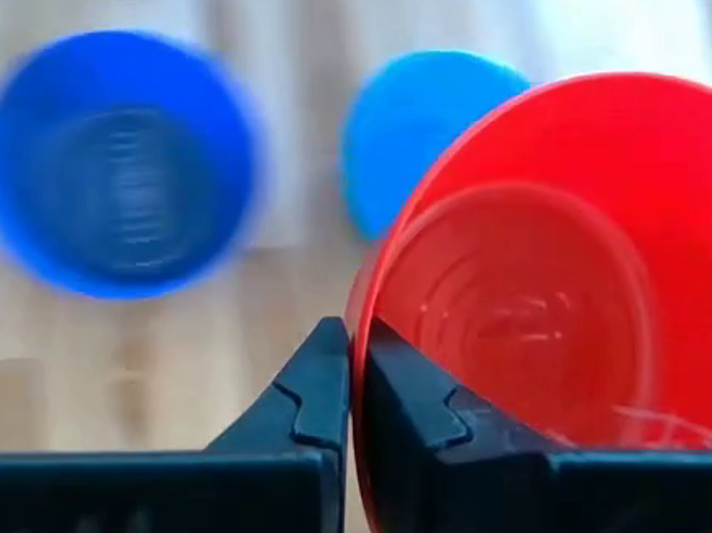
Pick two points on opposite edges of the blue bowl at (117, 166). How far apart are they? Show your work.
Real span ~ 11.7 cm
Opposite edges: (115, 31), (115, 297)
Apparent span = 297 - 31 = 266 px
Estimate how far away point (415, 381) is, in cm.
7.6
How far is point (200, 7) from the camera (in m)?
0.291
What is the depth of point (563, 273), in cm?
14.3
